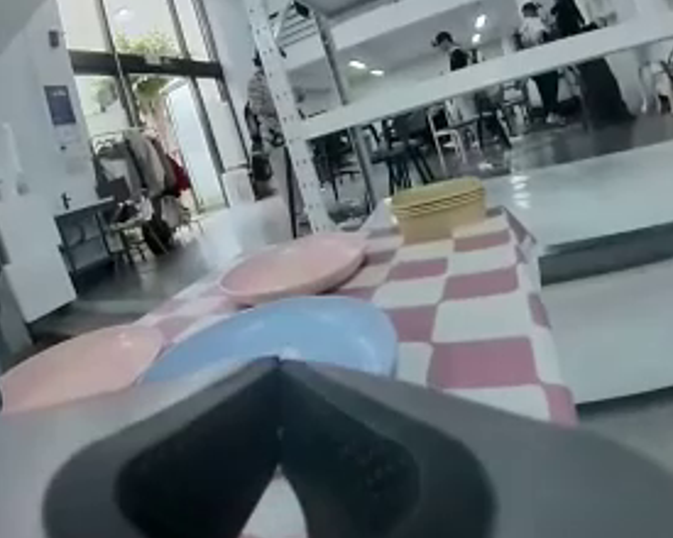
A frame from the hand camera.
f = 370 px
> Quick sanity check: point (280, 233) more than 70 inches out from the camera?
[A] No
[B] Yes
[B] Yes
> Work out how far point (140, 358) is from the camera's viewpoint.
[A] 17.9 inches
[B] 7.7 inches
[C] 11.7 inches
[A] 17.9 inches
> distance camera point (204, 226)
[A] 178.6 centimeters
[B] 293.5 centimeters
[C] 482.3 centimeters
[C] 482.3 centimeters
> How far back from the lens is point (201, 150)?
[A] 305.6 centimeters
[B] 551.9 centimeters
[B] 551.9 centimeters
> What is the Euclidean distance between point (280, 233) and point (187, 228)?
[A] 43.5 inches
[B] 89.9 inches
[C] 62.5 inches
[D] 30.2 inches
[B] 89.9 inches
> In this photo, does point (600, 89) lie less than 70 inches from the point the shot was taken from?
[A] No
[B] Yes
[A] No
